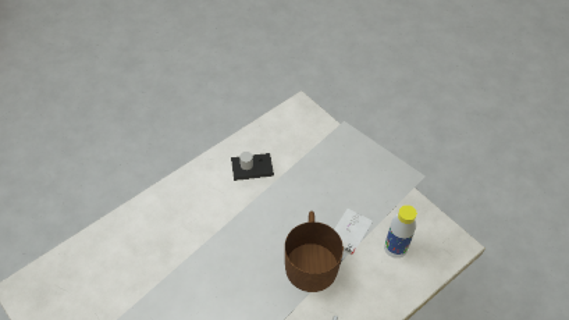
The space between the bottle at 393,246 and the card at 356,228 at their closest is 40 millimeters.
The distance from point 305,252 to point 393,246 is 157 millimeters.
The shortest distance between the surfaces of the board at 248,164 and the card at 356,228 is 160 millimeters.
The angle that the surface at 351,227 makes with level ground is 0°.
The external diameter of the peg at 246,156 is 25 millimeters.
